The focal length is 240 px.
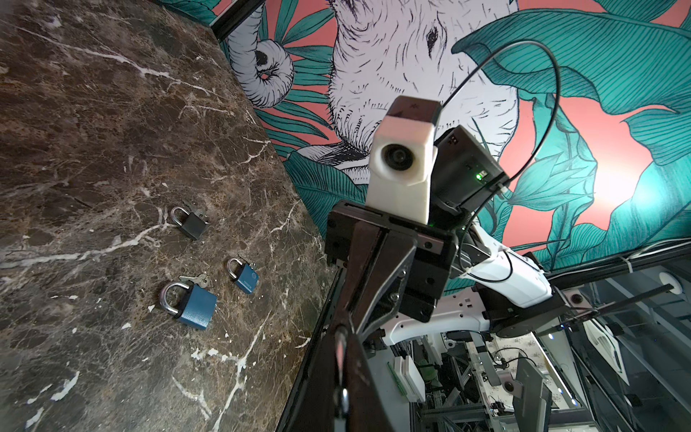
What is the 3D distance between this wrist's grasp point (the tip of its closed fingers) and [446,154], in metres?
0.194

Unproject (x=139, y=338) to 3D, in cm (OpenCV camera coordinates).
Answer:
(-22.1, 13.6, 26.9)

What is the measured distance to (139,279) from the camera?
29.0 cm

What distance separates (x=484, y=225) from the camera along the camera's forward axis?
69.6 centimetres

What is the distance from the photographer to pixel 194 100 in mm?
478

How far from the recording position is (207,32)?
606 millimetres

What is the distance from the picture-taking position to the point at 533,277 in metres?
0.360

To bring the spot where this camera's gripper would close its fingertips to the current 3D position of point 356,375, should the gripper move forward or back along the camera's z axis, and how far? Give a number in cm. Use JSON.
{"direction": "back", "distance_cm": 2.3}

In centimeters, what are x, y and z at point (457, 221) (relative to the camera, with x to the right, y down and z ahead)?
(12.0, 1.2, 24.3)

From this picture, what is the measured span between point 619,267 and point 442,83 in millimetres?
655

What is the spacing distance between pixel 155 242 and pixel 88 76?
0.226 metres

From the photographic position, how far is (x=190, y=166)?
1.360ft

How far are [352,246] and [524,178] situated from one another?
26.51 inches

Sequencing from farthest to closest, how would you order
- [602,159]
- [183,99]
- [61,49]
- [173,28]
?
[602,159]
[173,28]
[183,99]
[61,49]

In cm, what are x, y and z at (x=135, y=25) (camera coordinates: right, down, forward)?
(-35.1, -29.6, 41.9)

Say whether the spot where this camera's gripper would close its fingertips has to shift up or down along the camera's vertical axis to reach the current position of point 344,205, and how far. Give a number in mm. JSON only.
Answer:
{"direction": "up", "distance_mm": 53}

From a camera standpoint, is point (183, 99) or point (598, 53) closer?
point (183, 99)

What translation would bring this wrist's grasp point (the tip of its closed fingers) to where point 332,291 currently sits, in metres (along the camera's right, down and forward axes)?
(-0.015, 0.168, 0.586)

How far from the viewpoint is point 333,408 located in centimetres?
6.2

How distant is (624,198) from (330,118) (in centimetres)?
77.4

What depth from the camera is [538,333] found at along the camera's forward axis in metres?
0.414

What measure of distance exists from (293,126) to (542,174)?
685 millimetres

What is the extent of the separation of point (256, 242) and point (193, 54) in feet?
1.346

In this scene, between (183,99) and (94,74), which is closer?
(94,74)

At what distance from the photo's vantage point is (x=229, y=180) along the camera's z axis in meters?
0.486

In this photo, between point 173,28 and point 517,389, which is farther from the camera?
point 517,389

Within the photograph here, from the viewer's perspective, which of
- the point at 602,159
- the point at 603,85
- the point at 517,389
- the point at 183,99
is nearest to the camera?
the point at 183,99
